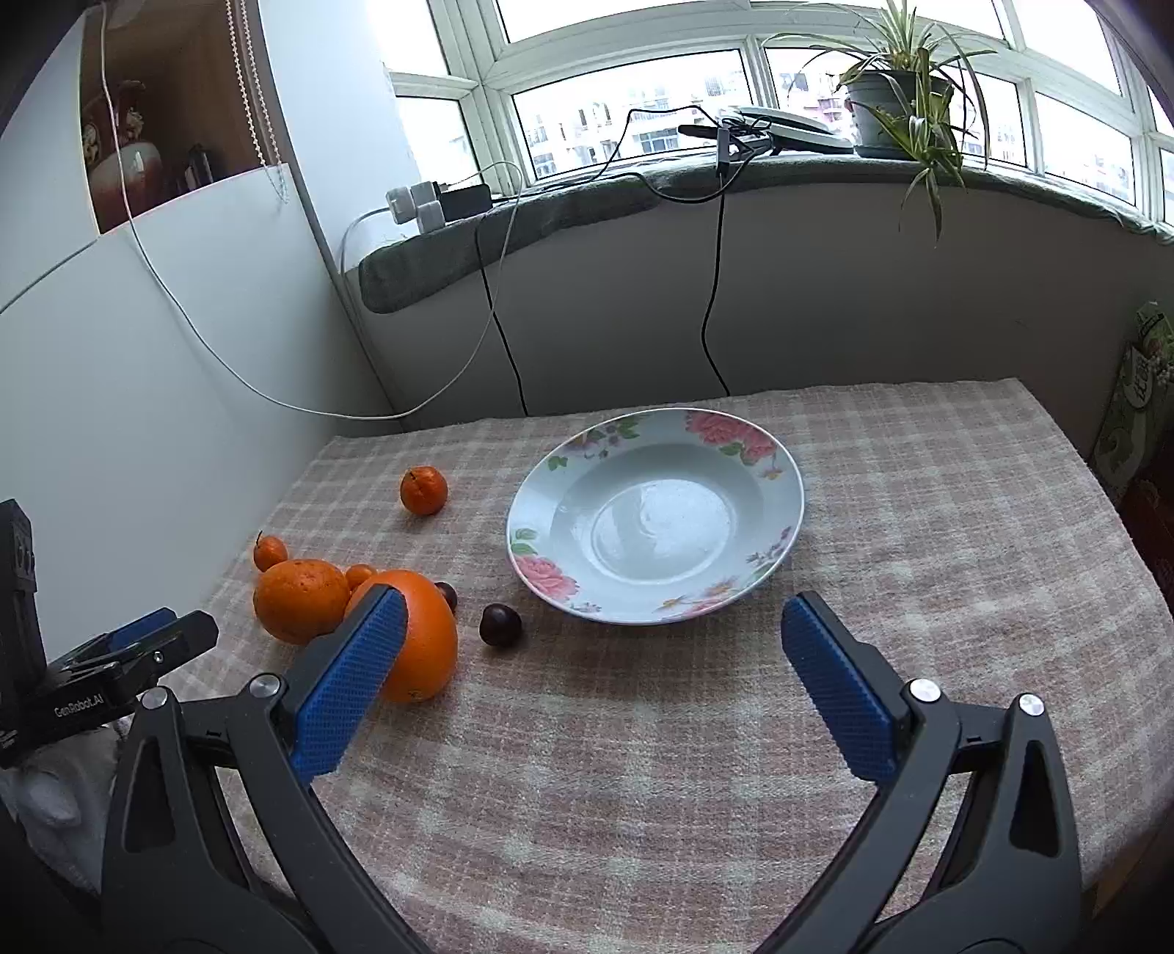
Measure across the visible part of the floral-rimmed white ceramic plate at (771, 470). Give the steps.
Actual size: about 17.7 cm
Opposite edges: (504, 531), (805, 502)
Size in the image = sqrt((805 - 504)^2 + (531 - 502)^2) = 302 px
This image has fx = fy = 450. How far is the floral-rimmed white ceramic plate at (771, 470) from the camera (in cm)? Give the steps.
Depth = focal length * actual size / size in the image = 450 * 17.7 / 302 = 26.4 cm
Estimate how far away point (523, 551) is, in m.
0.260
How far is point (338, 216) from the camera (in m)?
0.523
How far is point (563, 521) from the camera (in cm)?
29.2
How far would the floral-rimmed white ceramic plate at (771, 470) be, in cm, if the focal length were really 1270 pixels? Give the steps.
Depth = focal length * actual size / size in the image = 1270 * 17.7 / 302 = 74.4 cm
